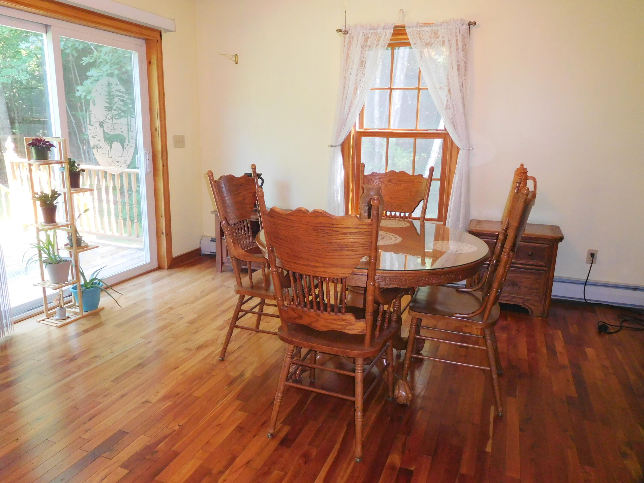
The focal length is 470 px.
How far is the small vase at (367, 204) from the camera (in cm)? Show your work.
Edges: (369, 184), (369, 218)
Real span ≈ 18.0 cm
Span in the image = 218 - 184 = 34 px
Distance = focal length * real span / span in the image = 470 * 18.0 / 34 = 248.8 cm
